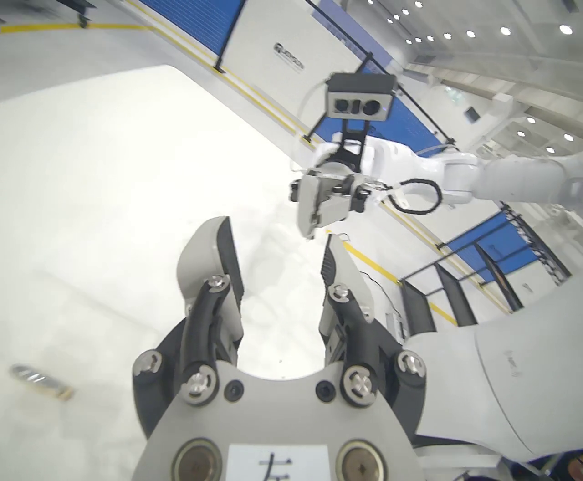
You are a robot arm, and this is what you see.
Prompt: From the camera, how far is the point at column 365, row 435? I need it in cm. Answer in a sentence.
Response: The point at column 365, row 435 sits 5 centimeters from the camera.

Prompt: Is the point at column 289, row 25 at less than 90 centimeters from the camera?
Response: No

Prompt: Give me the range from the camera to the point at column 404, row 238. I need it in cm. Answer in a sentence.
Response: The point at column 404, row 238 is at a depth of 288 centimeters.

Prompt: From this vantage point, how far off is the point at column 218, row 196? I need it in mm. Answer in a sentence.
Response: Measured from the camera, the point at column 218, row 196 is 407 millimeters away.

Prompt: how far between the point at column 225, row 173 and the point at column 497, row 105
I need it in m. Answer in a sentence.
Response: The direct distance between the point at column 225, row 173 and the point at column 497, row 105 works out to 4.56 meters.

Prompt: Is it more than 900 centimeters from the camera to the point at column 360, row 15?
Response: No

